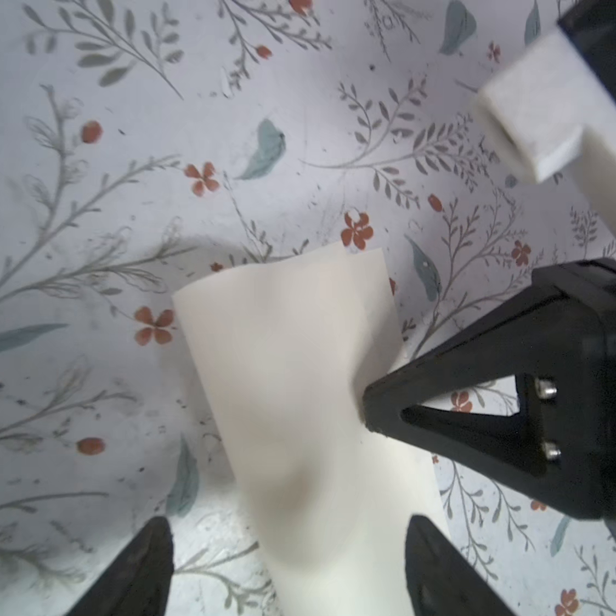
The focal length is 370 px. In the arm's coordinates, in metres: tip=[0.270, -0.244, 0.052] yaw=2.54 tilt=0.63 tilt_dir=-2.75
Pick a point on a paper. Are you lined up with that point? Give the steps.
Paper: pixel (293, 399)
Where the gripper would land, going straight down: (237, 477)
Error right in the image ~ 0.021 m
Error up in the image ~ 0.028 m
Image right, in the arm's axes = (cos(yaw), sin(yaw)) = (cos(2.54), sin(2.54)) = (-0.824, 0.566)
Image up, in the arm's axes = (-sin(yaw), cos(yaw)) = (-0.566, -0.824)
Move = error right * image right + error up * image up = 0.021 * (-0.824, 0.566) + 0.028 * (-0.566, -0.824) = (-0.033, -0.011) m
New position = tip + move = (0.270, -0.244) + (-0.033, -0.011) = (0.237, -0.255) m
Distance to move = sqrt((-0.033)**2 + (-0.011)**2) = 0.035 m
Lined up (within 0.02 m)? 0.035 >= 0.02, so no
